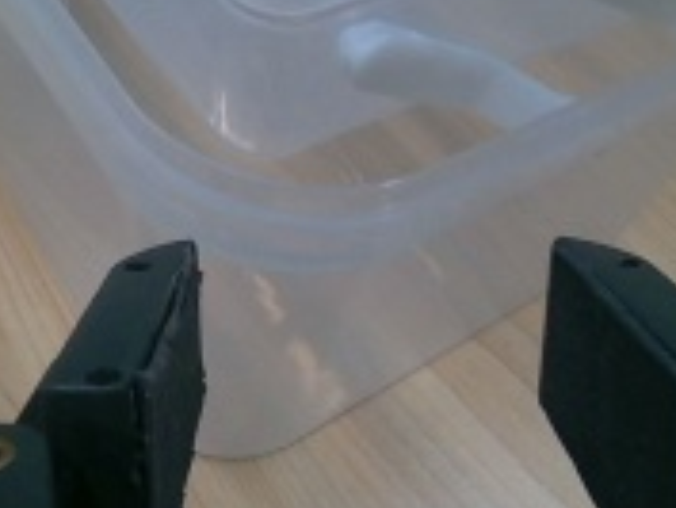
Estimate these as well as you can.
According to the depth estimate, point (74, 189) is 189 mm from the camera.
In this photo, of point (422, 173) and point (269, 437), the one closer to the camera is point (422, 173).
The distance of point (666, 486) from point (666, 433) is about 5 mm.
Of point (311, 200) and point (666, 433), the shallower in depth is point (666, 433).
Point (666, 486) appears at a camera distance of 76 mm.
